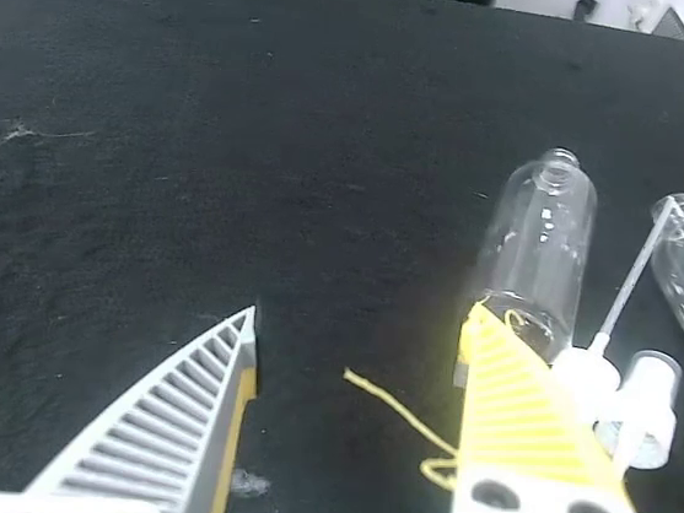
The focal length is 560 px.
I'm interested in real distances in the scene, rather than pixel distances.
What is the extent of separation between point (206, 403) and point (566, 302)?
146 millimetres

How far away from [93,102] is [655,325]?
286 millimetres

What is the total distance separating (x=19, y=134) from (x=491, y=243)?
227mm

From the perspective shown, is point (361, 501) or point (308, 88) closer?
point (361, 501)

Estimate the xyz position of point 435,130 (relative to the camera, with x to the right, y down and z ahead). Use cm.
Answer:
(5.1, -6.9, 30.8)

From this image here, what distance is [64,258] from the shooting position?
0.226 m

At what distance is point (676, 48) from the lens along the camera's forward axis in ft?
1.329

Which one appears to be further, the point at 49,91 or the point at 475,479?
the point at 49,91

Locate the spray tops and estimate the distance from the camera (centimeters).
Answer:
[628,394], 20.5 centimeters

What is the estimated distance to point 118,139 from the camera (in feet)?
0.888

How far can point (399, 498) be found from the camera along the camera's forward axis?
0.615 feet

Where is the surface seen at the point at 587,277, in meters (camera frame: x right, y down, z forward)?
(0.110, 0.010, 0.257)

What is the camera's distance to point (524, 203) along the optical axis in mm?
248

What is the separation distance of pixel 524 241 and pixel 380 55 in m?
0.176

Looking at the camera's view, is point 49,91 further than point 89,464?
Yes

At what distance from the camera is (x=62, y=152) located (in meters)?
0.260

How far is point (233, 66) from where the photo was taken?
31.9 centimetres

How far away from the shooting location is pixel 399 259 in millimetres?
250
